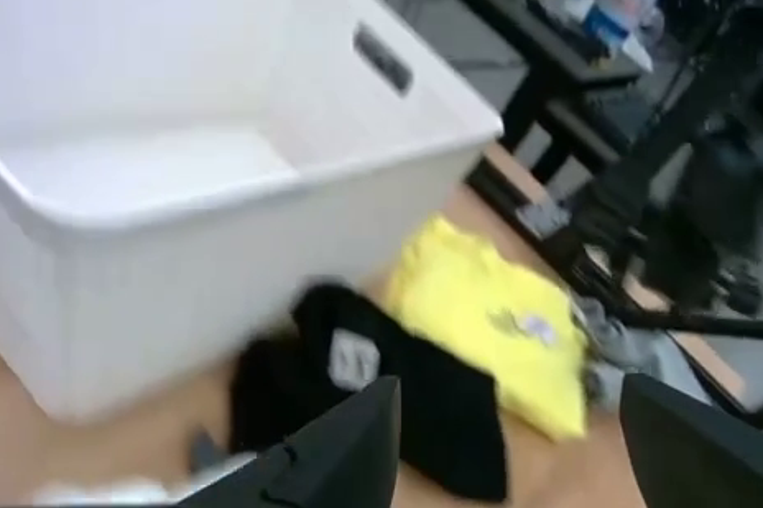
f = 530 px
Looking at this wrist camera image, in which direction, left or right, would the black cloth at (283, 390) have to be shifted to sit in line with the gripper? Right.
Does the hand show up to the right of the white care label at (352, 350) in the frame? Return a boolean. True
